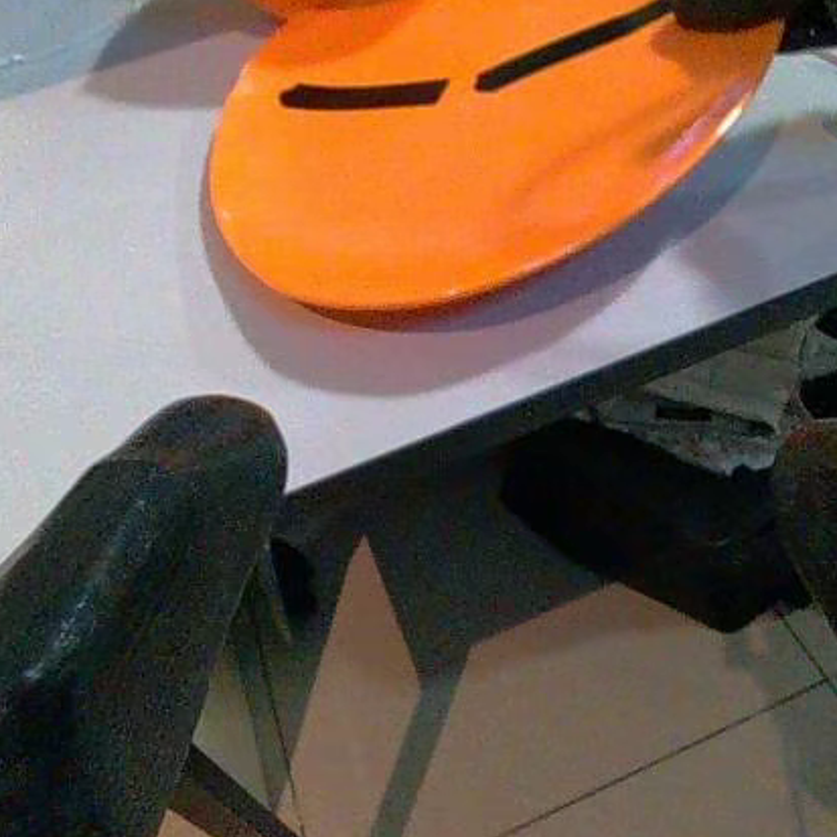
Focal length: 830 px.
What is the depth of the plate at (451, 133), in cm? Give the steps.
True size ≈ 21.0 cm
Edge pixels: (216, 212), (779, 24)
Size in pixels = sqrt((779 - 216)^2 + (212 - 24)^2) = 594 px
Depth = focal length * true size / size in pixels = 830 * 21.0 / 594 = 29.3 cm
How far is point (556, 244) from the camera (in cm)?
26.0
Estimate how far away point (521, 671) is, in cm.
85.7
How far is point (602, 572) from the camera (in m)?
0.90
